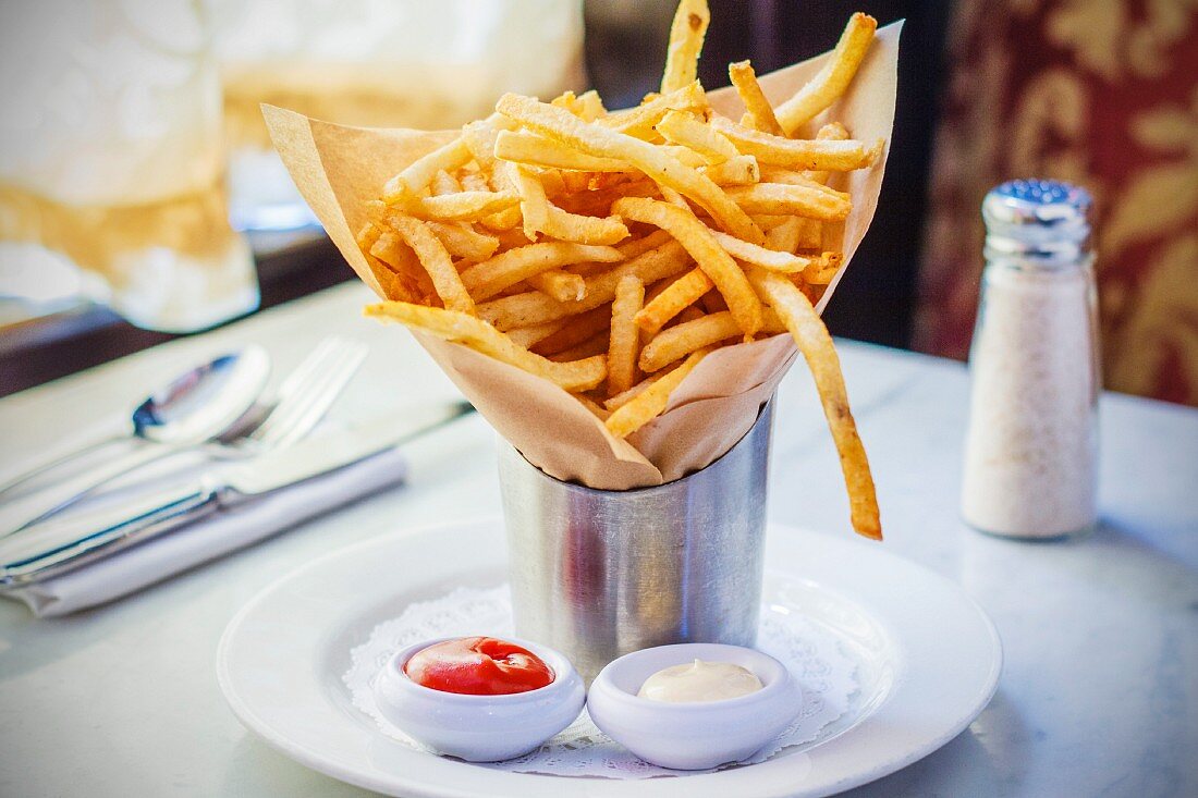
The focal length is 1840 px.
**Question:** How much distance lies between the lace doily at (583,733) and the brown paper liner at (540,402), point to point? A rough figure will do. Tell me briefly.
**Answer:** approx 10cm

**Question:** Roughly how long would you say the white ramekin at (693,721) is? A rough figure will do. Tell me briefly.
**Answer:** Approximately 6cm.

**Question:** What does the glass salt shaker at (1035,367) measure across? A rough figure will do. Answer in a sentence.
**Answer:** My estimate is 5cm.

**Question:** How long is the french fry at (636,157) physically? A rough figure will do. Tell me briefly.
**Answer:** 8cm, roughly.

**Question:** Before I go further, how long is the lace doily at (583,733)? A rough figure will do. Answer in a sentence.
**Answer:** I'd put the lace doily at (583,733) at 16cm.

**Question:** Tell me the actual length of the glass salt shaker at (1035,367). A rough figure will do. Tell me briefly.
**Answer:** Around 13cm, longest side.

